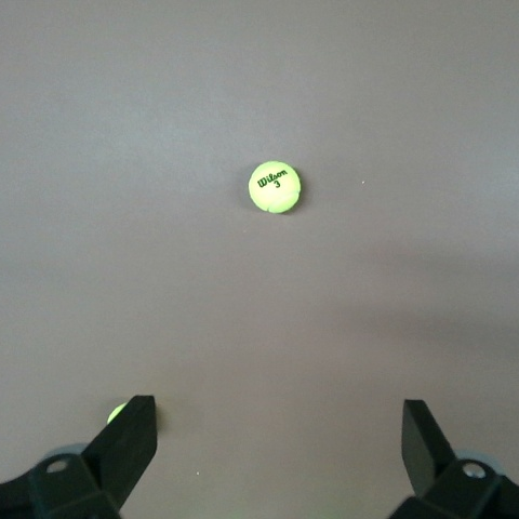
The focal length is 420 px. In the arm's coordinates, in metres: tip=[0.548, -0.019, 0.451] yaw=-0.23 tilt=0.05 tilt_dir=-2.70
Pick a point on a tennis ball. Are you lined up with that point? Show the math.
Tennis ball: at (275, 183)
Going straight down, the gripper lands at: (312, 268)
Error right in the picture ≈ -0.044 m
Error up in the picture ≈ 0.120 m
Picture right, in the arm's axes = (cos(yaw), sin(yaw)) = (cos(-0.23), sin(-0.23)) = (0.974, -0.228)
Picture up, in the arm's axes = (-sin(yaw), cos(yaw)) = (0.228, 0.974)
Move = error right * picture right + error up * picture up = -0.044 * (0.974, -0.228) + 0.120 * (0.228, 0.974) = (-0.015, 0.127) m
New position = tip + move = (0.548, -0.019) + (-0.015, 0.127) = (0.533, 0.108) m
Distance to move = sqrt((-0.015)^2 + 0.127^2) = 0.128 m
Lined up (within 0.02 m)? 0.128 >= 0.02, so no
